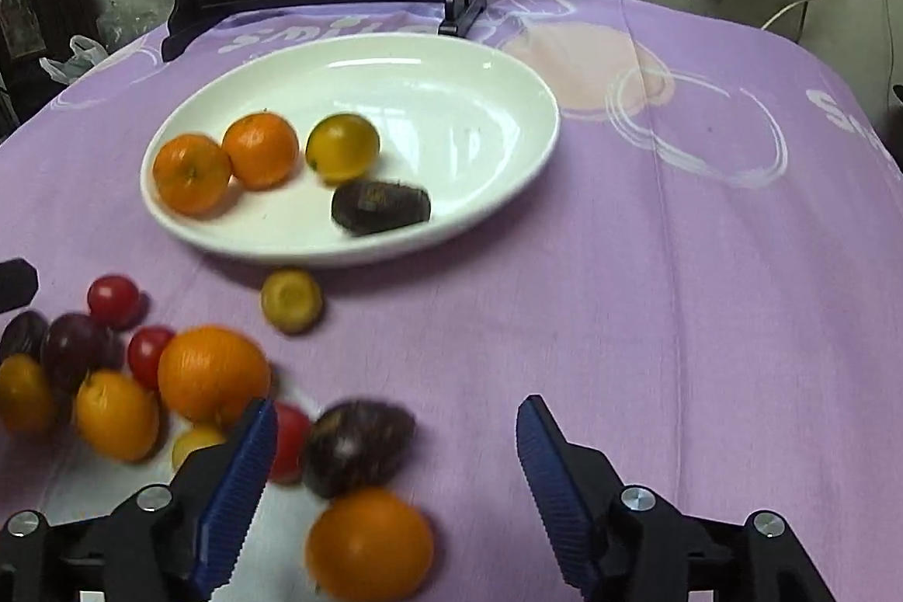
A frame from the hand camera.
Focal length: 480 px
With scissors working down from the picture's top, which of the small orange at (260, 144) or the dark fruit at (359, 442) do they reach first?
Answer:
the small orange
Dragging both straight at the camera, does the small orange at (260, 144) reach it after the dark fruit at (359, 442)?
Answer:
yes
